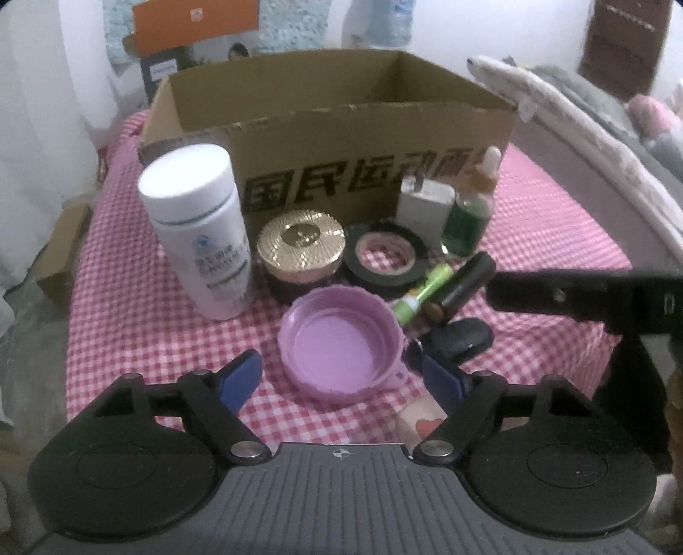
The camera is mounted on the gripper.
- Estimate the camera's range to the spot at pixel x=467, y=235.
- About 22.9 cm from the camera.
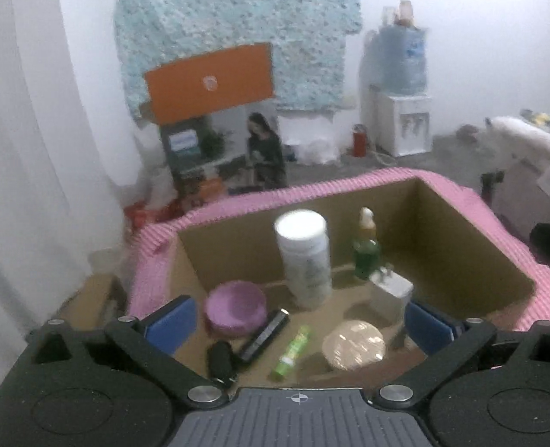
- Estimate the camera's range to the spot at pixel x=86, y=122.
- About 112.8 cm from the camera.
